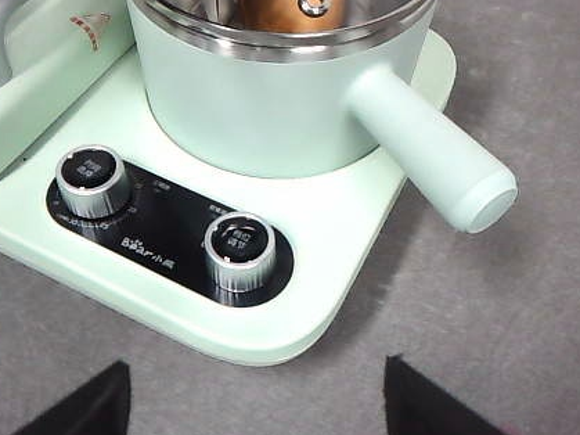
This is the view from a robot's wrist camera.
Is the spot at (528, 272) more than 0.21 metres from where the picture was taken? yes
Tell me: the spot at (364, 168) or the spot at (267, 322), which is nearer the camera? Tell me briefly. the spot at (267, 322)
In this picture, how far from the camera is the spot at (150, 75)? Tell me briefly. I'd estimate 0.320 metres.
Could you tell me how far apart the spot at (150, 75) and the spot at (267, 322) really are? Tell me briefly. They're about 0.141 metres apart.
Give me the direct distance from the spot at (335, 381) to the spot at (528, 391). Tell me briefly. ~0.098 metres
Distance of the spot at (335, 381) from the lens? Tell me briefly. Roughly 0.323 metres.
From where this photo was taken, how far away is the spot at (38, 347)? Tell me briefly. Somewhere near 0.326 metres.
